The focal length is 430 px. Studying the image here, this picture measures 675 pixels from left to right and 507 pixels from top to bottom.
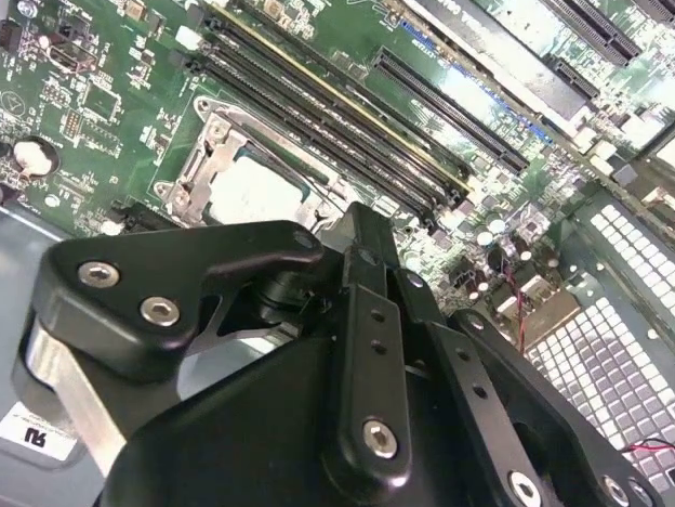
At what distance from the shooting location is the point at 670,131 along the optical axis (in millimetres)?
200

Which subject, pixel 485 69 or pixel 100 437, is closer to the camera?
pixel 100 437

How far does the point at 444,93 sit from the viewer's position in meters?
0.20

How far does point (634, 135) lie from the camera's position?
20.4 centimetres

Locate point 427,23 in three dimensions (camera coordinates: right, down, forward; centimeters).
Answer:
(2.7, -6.9, 12.7)

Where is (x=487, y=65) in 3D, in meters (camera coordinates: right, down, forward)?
(0.046, -0.058, 0.131)

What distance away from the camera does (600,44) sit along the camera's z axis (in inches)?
7.10

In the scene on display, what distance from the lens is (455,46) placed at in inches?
5.13

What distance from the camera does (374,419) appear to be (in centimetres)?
6.8

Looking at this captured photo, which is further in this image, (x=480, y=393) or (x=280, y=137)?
(x=280, y=137)

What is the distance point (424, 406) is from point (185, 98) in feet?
0.63

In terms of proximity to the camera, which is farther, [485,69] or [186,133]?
[186,133]

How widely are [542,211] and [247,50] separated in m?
0.17

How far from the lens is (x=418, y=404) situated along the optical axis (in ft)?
0.28

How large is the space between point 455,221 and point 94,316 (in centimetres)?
18.1

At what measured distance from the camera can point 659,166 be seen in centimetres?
19.9

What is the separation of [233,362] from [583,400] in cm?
19.5

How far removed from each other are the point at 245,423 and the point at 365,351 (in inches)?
1.04

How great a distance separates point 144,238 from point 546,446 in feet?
0.32

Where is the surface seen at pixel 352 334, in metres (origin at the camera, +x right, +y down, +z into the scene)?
(0.003, 0.016, 0.085)

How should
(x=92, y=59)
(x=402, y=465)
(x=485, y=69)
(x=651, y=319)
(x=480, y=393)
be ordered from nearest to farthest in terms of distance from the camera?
(x=402, y=465) < (x=480, y=393) < (x=485, y=69) < (x=651, y=319) < (x=92, y=59)

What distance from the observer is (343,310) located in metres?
0.10

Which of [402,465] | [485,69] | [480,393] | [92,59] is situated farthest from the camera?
[92,59]
